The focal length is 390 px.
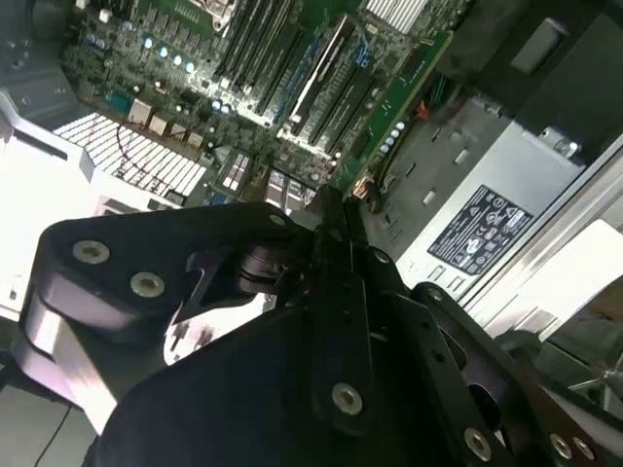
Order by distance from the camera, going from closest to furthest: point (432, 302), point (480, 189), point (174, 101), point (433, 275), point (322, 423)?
point (322, 423) < point (432, 302) < point (480, 189) < point (433, 275) < point (174, 101)

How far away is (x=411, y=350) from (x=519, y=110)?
21.9 cm

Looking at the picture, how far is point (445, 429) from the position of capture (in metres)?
0.067

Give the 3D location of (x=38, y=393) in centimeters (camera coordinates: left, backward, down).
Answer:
(98.6, -138.3, 59.2)

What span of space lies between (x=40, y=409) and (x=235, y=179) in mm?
1506

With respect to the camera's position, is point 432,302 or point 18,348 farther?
point 432,302

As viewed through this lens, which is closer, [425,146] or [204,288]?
[204,288]

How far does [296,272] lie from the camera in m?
0.117

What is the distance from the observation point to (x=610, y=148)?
0.251 metres

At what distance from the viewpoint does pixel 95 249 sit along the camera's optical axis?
75 millimetres

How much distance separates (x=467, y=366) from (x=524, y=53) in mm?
224

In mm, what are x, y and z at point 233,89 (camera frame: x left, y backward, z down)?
(73, -364, -133)

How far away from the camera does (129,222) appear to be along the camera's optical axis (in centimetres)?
8.5

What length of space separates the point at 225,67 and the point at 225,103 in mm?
34

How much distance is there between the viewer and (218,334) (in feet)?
1.804

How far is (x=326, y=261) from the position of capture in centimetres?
10.1

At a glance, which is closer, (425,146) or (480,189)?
(480,189)

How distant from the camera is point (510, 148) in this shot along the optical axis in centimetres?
25.6

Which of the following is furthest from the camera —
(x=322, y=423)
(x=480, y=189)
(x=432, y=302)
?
(x=480, y=189)

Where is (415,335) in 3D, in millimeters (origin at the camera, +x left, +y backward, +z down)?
(-24, -88, 24)

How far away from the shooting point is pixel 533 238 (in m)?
0.288

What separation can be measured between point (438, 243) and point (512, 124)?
96 mm

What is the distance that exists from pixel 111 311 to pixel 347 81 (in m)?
0.349
